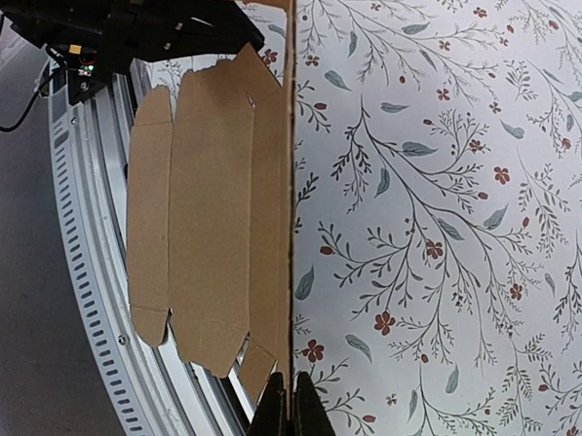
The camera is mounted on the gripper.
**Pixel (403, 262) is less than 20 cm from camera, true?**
Nope

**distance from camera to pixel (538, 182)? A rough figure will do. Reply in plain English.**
Looks like 25 cm.

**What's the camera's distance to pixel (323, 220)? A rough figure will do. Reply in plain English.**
That's 28 cm.

